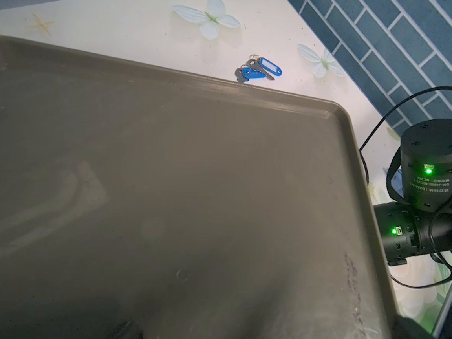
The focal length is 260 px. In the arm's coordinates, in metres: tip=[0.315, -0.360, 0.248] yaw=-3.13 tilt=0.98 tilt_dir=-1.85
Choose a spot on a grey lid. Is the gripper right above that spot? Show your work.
Grey lid: pixel (154, 197)
Spot straight below the gripper: (242, 321)
Offset right in the picture ≈ -0.044 m
Offset up in the picture ≈ 0.049 m
Picture right, in the arm's axes = (cos(yaw), sin(yaw)) = (cos(-3.13), sin(-3.13)) = (-1.000, -0.012)
Picture up, in the arm's axes = (-sin(yaw), cos(yaw)) = (0.012, -1.000)
Move = offset right · picture right + offset up · picture up = -0.044 · (-1.000, -0.012) + 0.049 · (0.012, -1.000) = (0.045, -0.048) m
Goal = tip + move = (0.315, -0.360) + (0.045, -0.048) = (0.360, -0.408) m
Distance to move = √(0.045² + (-0.048)²) = 0.066 m
Lined up (within 0.02 m)? 0.066 ≥ 0.02, so no
